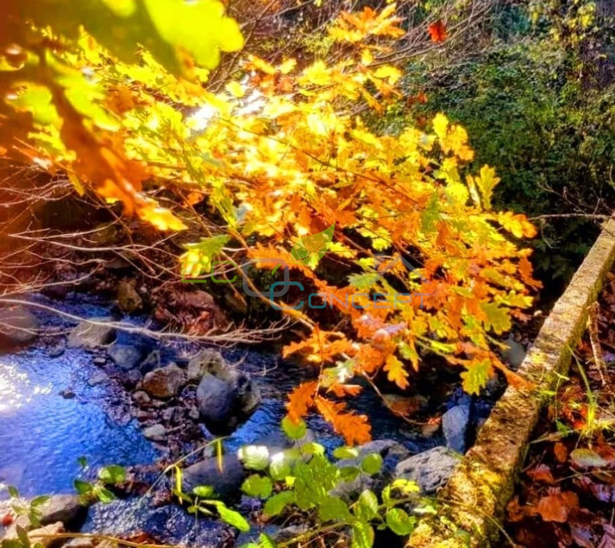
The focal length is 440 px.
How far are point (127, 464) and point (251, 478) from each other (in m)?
2.84

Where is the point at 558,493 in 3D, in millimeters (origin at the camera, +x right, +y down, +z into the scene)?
(1107, 968, 1948)

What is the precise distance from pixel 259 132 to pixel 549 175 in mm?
6584

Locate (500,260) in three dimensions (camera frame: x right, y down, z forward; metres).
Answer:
(1.39, -0.09, 3.19)

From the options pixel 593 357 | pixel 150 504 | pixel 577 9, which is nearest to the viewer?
pixel 593 357

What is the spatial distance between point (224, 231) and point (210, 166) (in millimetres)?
937

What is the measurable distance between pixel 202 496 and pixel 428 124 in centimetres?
615

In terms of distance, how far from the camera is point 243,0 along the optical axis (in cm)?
362

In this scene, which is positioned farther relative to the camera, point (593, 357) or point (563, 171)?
point (563, 171)

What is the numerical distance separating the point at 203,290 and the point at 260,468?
469 cm

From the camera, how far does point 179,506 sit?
4137mm

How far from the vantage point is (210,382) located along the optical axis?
17.3ft

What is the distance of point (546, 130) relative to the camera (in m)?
7.32

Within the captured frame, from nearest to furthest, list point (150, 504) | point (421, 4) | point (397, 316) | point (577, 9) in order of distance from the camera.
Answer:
point (397, 316) < point (150, 504) < point (421, 4) < point (577, 9)

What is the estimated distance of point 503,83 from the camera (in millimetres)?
8031

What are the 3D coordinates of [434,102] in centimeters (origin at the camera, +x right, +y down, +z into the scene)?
(228, -307, 791)

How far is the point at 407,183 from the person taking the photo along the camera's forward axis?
2.02 m

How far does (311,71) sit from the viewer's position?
2.17m

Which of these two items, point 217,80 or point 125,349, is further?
point 125,349

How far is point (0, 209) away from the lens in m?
3.89

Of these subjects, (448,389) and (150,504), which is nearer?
(150,504)

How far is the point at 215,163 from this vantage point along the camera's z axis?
1.29 m

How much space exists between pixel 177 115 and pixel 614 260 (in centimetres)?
465
